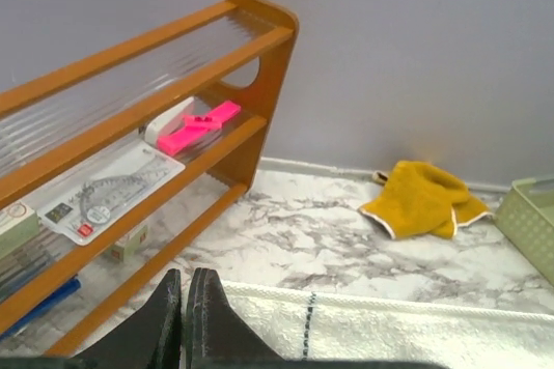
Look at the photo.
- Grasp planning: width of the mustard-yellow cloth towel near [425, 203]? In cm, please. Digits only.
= 14.8
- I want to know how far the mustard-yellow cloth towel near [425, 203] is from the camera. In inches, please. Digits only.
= 30.2
